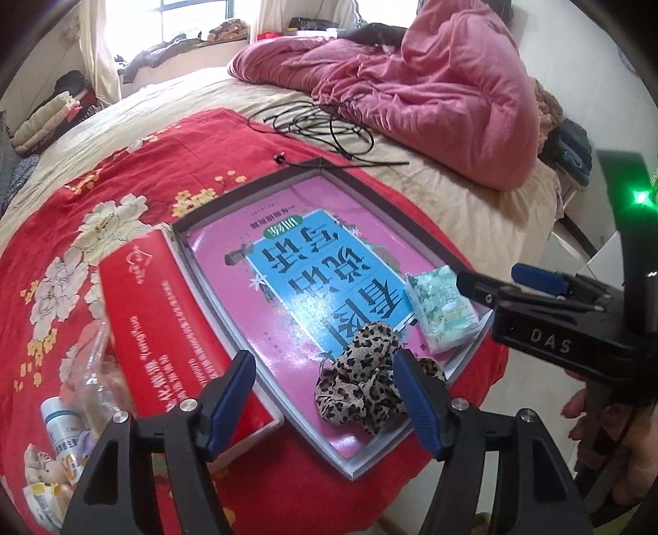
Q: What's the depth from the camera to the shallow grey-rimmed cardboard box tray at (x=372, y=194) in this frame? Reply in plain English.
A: The z-distance from the camera to the shallow grey-rimmed cardboard box tray at (x=372, y=194) is 0.297 meters.
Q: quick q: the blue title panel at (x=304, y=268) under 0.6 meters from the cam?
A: yes
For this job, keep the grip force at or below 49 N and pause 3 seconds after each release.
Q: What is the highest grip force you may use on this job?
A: 49 N
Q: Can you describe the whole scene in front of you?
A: You are facing a bed with a red floral cloth spread over part of it and a bunched-up pink quilt towards the back. A shallow tray with a purple sheet in it, a red box, a small packet and some other small items are on the bed. Black gripper jaws with blue pads are in the foreground, and a hand is at the right edge.
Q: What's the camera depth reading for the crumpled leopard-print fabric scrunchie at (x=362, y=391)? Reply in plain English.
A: Along the camera's viewing axis, the crumpled leopard-print fabric scrunchie at (x=362, y=391) is 0.167 meters out.
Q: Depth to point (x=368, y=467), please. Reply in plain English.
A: In this image, the depth of point (x=368, y=467) is roughly 0.143 meters.
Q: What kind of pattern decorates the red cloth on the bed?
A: White and yellow flowers
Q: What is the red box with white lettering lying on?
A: The red floral cloth
